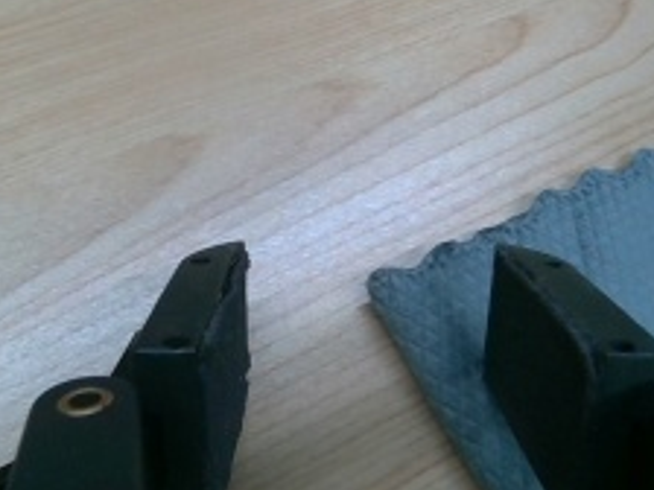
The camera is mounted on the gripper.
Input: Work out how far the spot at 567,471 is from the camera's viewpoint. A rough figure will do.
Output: Around 7 cm.
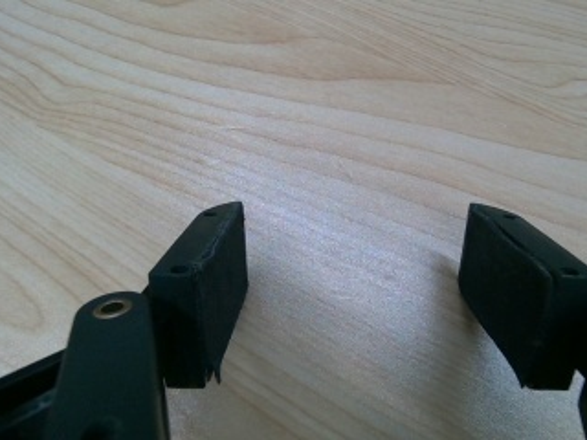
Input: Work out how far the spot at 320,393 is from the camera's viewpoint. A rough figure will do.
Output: Around 9 cm.
